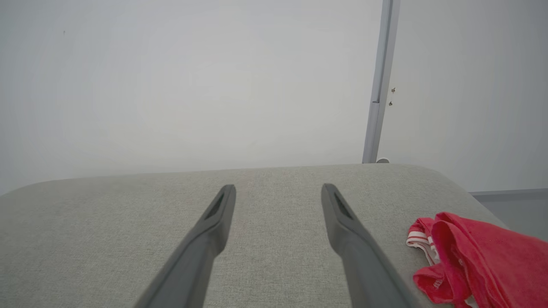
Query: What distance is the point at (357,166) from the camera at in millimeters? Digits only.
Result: 457
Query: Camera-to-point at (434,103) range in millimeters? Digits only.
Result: 596
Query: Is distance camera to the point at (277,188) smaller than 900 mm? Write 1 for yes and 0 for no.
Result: 1
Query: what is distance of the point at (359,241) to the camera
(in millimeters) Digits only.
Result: 74
